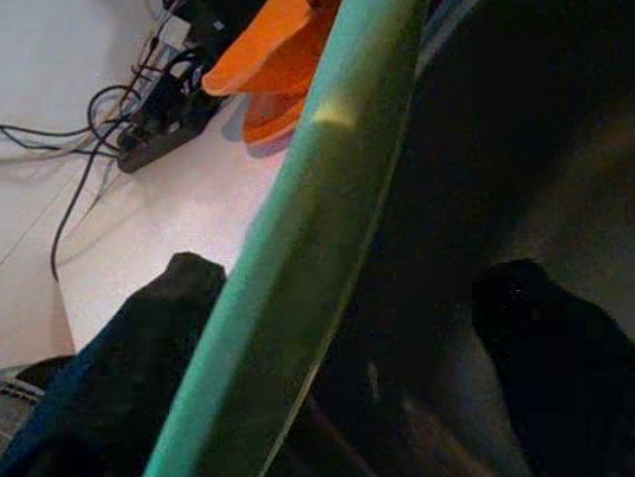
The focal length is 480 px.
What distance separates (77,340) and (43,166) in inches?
17.74

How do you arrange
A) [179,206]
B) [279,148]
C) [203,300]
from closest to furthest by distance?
[203,300] < [279,148] < [179,206]

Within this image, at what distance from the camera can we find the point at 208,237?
40.2cm

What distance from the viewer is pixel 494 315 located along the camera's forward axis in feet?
0.282

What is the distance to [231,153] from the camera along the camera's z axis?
497 mm

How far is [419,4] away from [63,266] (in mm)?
796

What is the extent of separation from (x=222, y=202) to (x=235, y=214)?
4.4 centimetres

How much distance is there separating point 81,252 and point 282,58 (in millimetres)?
510

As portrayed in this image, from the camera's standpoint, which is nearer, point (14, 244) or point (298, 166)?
point (298, 166)

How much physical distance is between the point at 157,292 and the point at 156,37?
0.779 meters

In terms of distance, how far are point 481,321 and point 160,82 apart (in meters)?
0.638

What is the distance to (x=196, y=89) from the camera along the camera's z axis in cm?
66.3

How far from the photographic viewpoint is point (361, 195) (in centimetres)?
6.1

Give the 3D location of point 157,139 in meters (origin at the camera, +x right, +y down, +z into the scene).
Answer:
(-0.228, -0.142, 0.676)

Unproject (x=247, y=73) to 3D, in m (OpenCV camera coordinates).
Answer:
(-0.054, -0.128, 0.367)

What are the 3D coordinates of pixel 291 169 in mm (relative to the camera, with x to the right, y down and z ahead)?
(-3, -8, 57)

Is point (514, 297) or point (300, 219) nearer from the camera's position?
point (300, 219)

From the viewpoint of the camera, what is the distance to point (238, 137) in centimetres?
51.2

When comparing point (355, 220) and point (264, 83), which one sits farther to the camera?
point (264, 83)

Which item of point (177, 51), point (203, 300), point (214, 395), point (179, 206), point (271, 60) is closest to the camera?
point (214, 395)

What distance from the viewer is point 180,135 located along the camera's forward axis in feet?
2.135

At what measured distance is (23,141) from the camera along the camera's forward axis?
2.566 ft

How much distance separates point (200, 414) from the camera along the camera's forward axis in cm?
5.2
